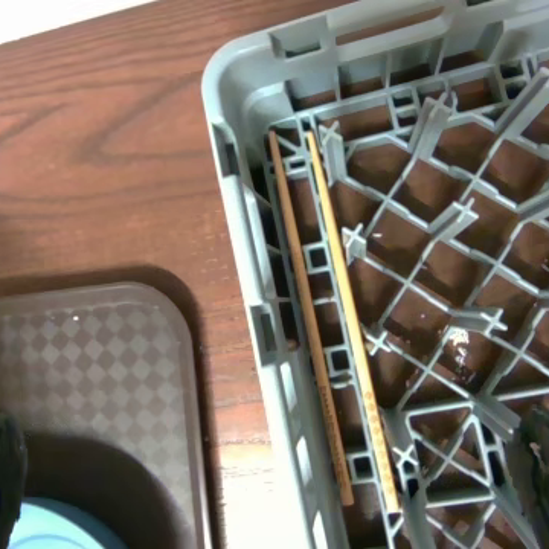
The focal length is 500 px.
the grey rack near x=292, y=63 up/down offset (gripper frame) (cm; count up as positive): 6.3
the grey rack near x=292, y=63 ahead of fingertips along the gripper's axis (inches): 8.7
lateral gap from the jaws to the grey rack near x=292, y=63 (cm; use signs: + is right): 1.6
